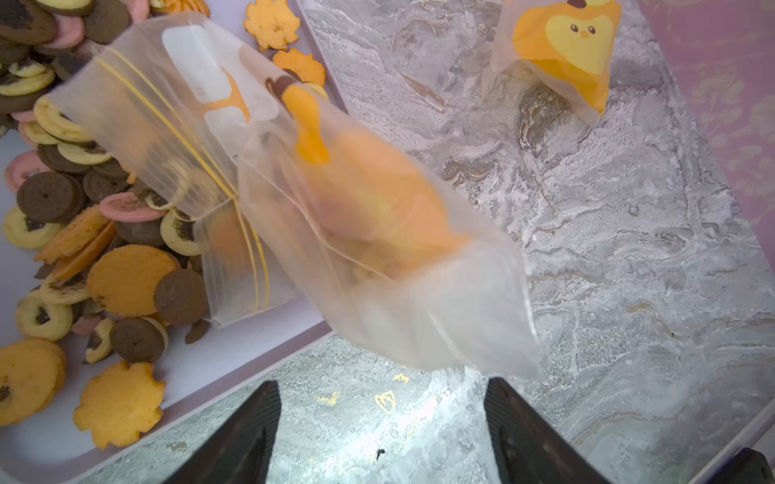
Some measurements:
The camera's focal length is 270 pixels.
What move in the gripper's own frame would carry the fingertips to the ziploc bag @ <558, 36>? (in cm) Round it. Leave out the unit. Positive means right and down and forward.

[15, -13, 22]

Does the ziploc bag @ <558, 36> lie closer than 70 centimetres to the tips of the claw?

yes

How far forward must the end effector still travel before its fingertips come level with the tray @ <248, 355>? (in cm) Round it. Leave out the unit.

7

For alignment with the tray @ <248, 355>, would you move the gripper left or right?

left

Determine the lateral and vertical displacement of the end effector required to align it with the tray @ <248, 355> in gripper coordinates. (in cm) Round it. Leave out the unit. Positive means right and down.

[-9, 7]

